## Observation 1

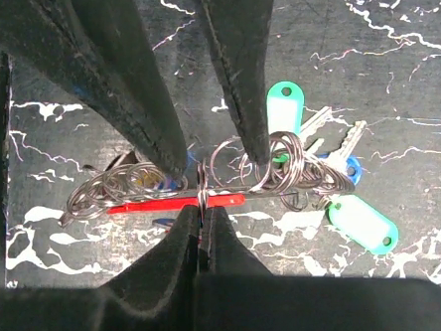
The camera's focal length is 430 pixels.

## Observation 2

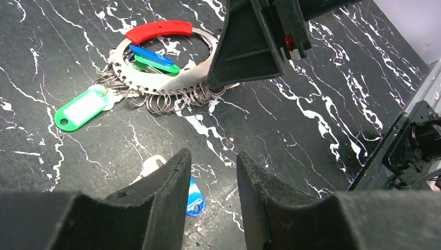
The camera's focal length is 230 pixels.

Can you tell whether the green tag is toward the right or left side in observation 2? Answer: left
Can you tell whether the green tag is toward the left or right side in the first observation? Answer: right
